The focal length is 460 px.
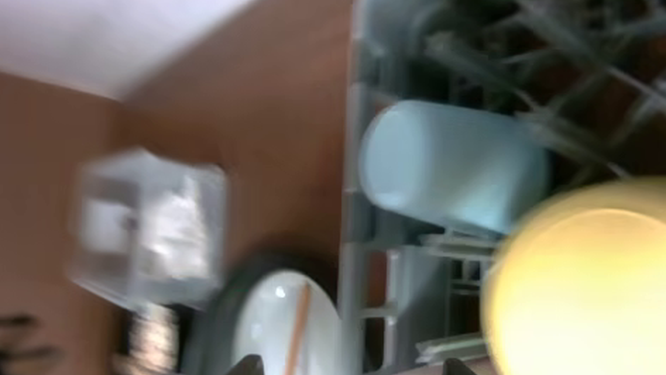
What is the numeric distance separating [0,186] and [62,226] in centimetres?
14.1

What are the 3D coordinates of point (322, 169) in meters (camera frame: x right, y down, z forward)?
(-0.010, -0.017, 0.459)

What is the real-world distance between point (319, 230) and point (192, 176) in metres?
0.29

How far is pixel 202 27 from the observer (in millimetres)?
718

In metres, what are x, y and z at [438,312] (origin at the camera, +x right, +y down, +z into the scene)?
(0.070, 0.083, 0.299)

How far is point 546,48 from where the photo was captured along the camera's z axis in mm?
281

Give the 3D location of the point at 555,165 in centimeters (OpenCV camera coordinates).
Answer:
(13.0, -1.3, 26.4)

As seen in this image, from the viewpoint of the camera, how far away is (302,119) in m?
0.50

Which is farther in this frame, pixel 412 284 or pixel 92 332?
pixel 92 332

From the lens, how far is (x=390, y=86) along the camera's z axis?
0.29 metres

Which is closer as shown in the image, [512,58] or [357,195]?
[357,195]

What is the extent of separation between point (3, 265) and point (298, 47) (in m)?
0.85

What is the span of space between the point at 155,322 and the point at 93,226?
199 millimetres

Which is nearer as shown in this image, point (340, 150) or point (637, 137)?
point (637, 137)

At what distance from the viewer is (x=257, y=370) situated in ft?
0.29

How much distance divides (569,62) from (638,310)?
0.17 meters

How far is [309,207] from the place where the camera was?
464 mm

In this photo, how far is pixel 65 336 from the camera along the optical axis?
1022 millimetres

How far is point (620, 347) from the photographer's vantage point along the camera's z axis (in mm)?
149

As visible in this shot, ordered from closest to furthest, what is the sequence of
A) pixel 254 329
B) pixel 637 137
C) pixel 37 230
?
1. pixel 637 137
2. pixel 254 329
3. pixel 37 230

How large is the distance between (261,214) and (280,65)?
0.18m

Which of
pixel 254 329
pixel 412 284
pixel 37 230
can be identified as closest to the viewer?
pixel 412 284

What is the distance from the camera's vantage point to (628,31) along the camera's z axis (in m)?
0.25
